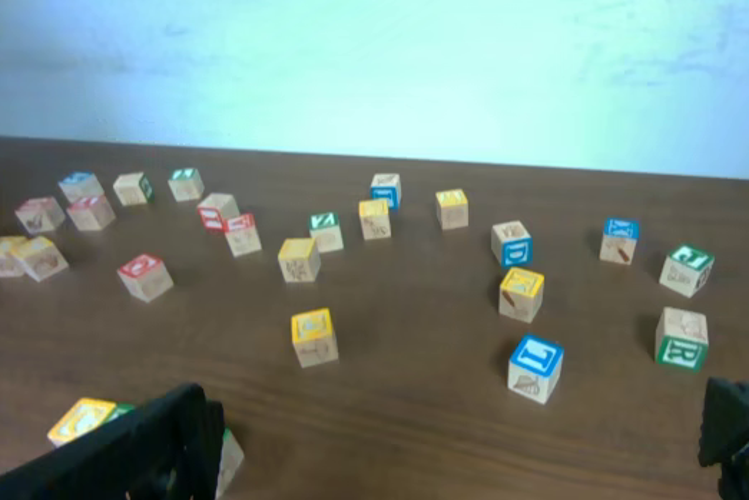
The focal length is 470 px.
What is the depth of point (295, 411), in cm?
33.9
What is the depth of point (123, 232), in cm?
54.9
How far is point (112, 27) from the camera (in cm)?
65.3
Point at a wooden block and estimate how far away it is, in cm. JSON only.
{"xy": [534, 366], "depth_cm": 32.2}
